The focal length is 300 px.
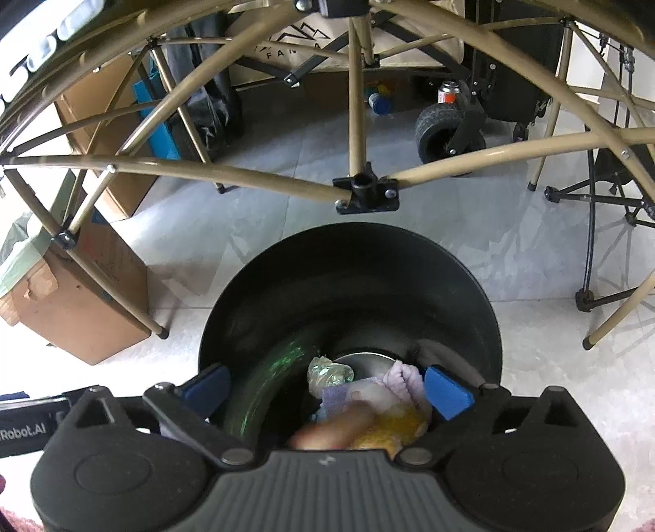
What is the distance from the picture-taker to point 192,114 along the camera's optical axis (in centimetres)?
58.8

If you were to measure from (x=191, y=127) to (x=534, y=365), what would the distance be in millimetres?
844

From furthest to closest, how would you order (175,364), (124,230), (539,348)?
1. (124,230)
2. (175,364)
3. (539,348)

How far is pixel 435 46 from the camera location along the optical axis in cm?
43.4

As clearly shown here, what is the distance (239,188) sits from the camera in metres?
0.749

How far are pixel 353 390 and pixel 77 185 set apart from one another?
1.619 ft

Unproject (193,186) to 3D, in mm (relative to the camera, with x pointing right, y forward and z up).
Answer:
(-401, 800, 319)

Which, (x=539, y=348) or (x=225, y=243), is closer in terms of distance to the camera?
(x=539, y=348)

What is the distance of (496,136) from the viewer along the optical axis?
740mm

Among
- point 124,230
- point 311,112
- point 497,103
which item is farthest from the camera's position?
point 311,112

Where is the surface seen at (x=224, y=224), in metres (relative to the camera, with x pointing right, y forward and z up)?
(-0.249, 0.684, 0.166)

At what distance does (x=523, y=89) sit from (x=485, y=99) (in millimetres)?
207

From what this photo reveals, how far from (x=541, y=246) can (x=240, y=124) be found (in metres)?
0.770

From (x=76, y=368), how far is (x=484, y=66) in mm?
1141

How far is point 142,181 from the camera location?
0.813m

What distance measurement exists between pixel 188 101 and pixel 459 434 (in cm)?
78.5

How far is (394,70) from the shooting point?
0.506 m

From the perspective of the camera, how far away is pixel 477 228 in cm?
57.2

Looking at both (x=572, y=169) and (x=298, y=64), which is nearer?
(x=298, y=64)

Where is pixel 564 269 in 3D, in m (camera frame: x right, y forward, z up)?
(0.487, 0.490, 0.051)

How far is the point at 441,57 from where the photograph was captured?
17.74 inches

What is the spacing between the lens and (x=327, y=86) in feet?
3.295

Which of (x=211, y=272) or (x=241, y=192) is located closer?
(x=211, y=272)
